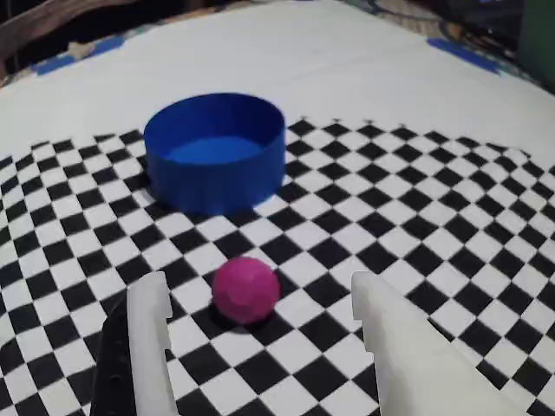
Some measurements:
[INFO] depth to the round blue shallow box seen at (216,152) (m): 0.36
[INFO] depth to the small faceted magenta-pink ball seen at (245,290) (m): 0.22
[INFO] depth to pixel (480,28) (m): 0.62
